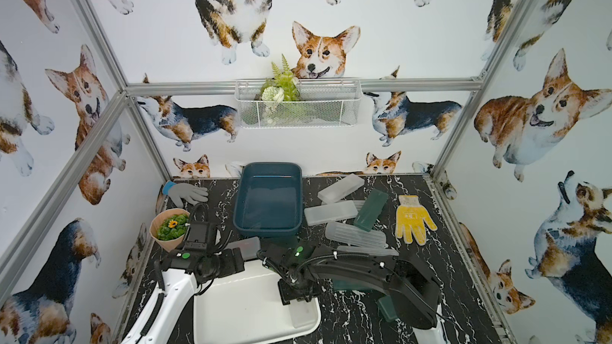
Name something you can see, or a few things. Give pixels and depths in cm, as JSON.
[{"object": "grey work glove", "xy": [180, 192], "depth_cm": 118.5}, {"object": "teal plastic storage box", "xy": [268, 198], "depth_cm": 115.9}, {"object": "dark green case upright", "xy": [372, 211], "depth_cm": 107.8}, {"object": "clear pencil case", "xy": [332, 192], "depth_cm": 113.9}]
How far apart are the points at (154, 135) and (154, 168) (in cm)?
14.8
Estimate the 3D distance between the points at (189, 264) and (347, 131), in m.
0.822
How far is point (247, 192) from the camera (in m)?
1.171
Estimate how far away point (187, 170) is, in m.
1.250
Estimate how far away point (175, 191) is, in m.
1.189
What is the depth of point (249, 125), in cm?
92.0
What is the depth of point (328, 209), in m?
1.085
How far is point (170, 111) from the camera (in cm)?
102.6
